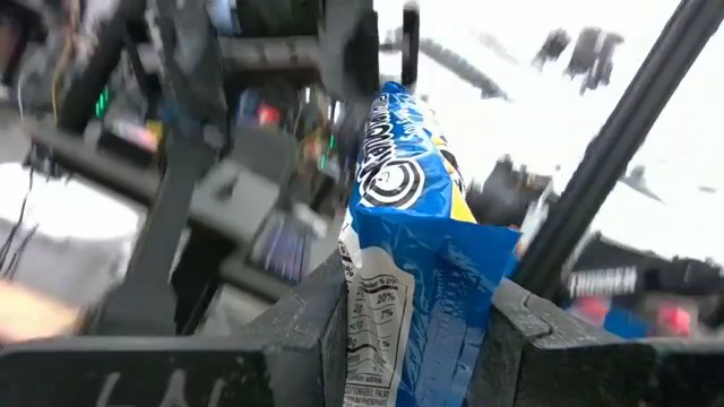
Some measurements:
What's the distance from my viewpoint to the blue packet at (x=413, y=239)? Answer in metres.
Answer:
Depth: 0.072 metres.
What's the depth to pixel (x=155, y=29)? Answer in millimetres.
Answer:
Close to 206 millimetres.
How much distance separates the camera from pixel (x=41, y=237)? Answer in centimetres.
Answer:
106.6 centimetres, roughly.
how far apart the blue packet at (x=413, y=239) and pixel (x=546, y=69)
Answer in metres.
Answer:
3.804 metres
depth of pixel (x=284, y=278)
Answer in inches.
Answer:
Close to 31.6 inches.
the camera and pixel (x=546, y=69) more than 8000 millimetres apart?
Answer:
no
